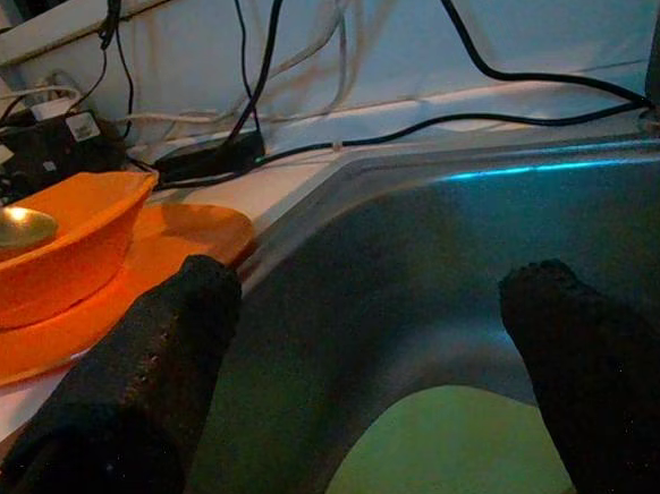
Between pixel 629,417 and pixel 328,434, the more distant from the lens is pixel 328,434.
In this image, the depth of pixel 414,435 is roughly 33.7cm.
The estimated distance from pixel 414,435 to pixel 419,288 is 11.4cm.
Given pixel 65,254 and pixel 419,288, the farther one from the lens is pixel 419,288.
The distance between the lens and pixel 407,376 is 37.9cm.
